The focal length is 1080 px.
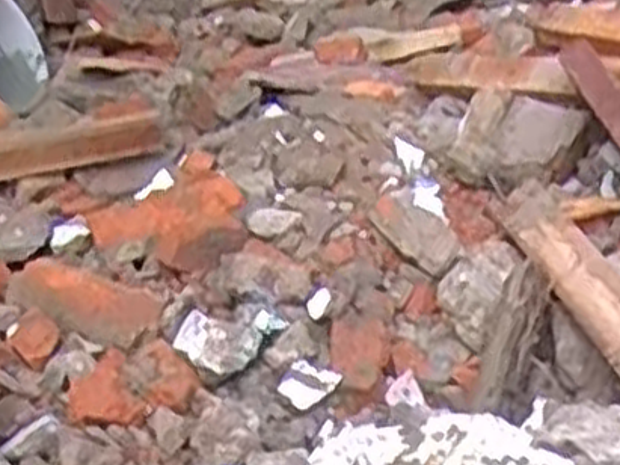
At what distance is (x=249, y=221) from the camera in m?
1.134

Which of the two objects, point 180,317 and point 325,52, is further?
point 325,52

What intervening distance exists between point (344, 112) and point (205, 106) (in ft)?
0.823

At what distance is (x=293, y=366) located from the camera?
101.5cm

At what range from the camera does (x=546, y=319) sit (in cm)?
100.4

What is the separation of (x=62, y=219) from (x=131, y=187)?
0.148 m

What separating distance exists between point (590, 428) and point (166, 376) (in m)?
0.416

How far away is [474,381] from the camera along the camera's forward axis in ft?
3.289

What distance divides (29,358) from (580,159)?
61.8cm

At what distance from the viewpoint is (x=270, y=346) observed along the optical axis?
1.029 m

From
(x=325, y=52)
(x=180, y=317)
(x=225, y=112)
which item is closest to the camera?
(x=180, y=317)

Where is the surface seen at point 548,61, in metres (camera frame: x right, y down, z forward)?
(0.287, -0.206, 1.281)

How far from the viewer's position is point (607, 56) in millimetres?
1167

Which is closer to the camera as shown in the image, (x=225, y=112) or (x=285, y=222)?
(x=285, y=222)

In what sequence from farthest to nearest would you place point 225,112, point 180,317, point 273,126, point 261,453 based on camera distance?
point 225,112 → point 273,126 → point 180,317 → point 261,453

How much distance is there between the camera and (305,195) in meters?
1.187

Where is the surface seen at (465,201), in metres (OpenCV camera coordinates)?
(0.171, -0.034, 1.180)

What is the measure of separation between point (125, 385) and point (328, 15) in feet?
4.038

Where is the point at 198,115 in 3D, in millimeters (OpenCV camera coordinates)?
(-163, -171, 1576)

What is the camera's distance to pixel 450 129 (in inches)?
51.14

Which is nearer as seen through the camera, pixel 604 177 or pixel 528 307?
pixel 528 307

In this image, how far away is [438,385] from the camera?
1014mm

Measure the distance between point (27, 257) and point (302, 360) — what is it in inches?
13.39
